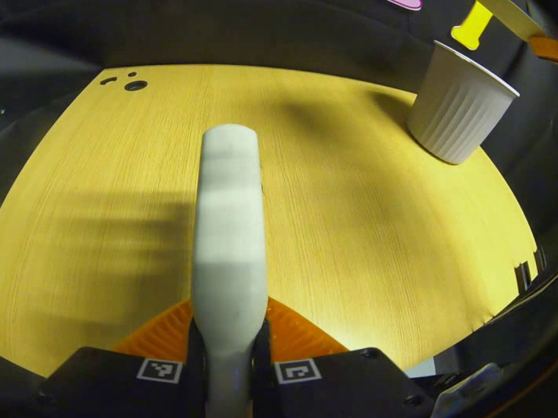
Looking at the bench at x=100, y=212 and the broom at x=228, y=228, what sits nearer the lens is the broom.
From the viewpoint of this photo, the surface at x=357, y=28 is 429 millimetres away.
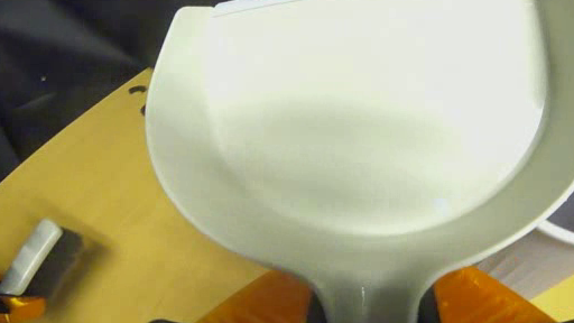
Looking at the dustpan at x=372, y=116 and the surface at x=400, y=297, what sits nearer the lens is the surface at x=400, y=297.
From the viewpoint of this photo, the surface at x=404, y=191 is 148 millimetres away.
